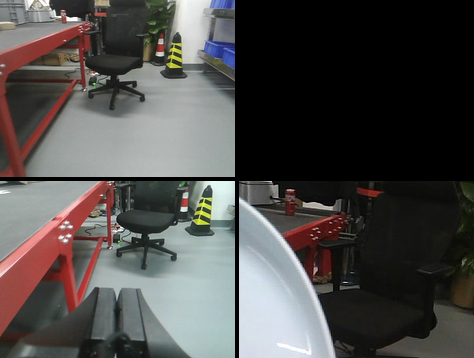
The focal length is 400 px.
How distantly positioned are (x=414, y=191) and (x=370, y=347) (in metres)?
0.834

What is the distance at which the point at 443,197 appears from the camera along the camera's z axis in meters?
1.954

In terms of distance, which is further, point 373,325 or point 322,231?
point 322,231

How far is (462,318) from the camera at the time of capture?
9.404 feet

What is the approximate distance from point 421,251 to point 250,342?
5.948 ft

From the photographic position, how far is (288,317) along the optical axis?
155mm

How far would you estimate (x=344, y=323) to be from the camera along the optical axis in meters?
1.694

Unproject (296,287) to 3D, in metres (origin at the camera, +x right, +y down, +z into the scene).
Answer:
(-0.023, 0.007, 0.152)

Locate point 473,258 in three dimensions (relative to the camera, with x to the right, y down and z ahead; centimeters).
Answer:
(78.8, -7.0, 274.7)

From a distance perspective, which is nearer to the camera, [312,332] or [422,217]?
[312,332]

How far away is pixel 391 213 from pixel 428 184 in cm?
22.5

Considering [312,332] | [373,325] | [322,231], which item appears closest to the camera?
[312,332]

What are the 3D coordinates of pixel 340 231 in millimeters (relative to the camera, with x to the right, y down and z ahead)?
(-95, -228, 2402)

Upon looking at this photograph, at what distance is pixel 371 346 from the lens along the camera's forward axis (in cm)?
163.1

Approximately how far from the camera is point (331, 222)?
225.3cm

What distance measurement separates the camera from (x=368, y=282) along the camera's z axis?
6.795 ft

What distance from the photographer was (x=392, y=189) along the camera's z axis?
2.074 m

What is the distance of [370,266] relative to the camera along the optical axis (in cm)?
203.9

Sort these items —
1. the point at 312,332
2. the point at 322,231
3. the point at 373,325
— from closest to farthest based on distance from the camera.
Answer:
1. the point at 312,332
2. the point at 373,325
3. the point at 322,231

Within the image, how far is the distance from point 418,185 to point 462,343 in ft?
3.528

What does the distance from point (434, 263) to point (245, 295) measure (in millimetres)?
1772

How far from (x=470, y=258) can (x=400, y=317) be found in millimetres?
1166

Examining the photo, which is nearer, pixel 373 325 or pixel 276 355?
pixel 276 355
